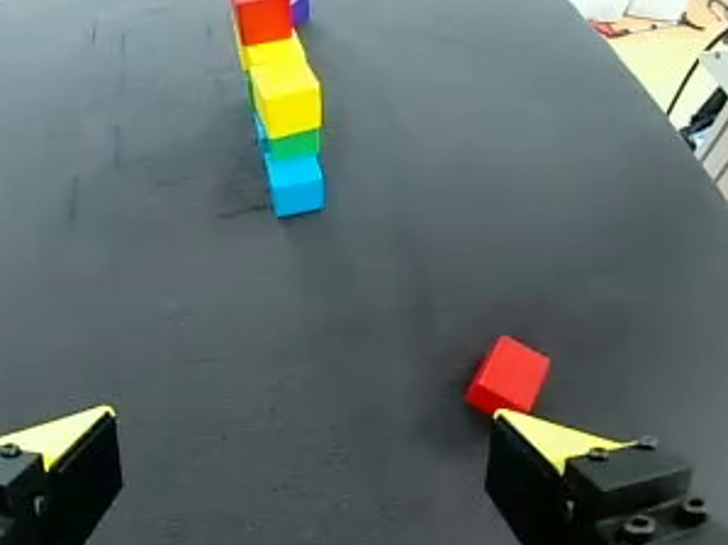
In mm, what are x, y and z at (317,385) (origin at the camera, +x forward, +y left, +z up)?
(266, 23, -60)

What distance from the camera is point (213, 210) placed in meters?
0.32

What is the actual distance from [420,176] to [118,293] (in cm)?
20.8

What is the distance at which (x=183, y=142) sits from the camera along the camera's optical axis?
34.5cm

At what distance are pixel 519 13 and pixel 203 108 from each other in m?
0.33

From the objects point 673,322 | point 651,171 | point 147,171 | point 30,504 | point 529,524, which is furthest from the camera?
point 651,171

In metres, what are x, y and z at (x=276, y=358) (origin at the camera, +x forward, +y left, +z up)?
(0.272, 0.046, -0.047)

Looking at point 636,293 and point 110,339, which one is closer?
point 110,339

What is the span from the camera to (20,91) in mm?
370

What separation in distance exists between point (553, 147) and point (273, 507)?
1.016 feet

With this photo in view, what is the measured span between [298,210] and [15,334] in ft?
0.64

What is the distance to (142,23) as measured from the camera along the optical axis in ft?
1.39

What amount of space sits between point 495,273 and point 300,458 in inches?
6.14

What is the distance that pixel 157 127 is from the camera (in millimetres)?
352

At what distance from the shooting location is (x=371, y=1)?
1.473 feet

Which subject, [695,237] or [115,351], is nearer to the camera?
[115,351]

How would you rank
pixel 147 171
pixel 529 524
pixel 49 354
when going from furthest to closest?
1. pixel 147 171
2. pixel 49 354
3. pixel 529 524

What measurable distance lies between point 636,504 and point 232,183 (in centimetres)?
30.5

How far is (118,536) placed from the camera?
8.44 inches

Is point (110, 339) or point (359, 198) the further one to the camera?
point (359, 198)

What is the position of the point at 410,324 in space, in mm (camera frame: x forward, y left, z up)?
(287, -26, -29)

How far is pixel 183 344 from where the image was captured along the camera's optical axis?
271 mm

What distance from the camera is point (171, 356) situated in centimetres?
26.7
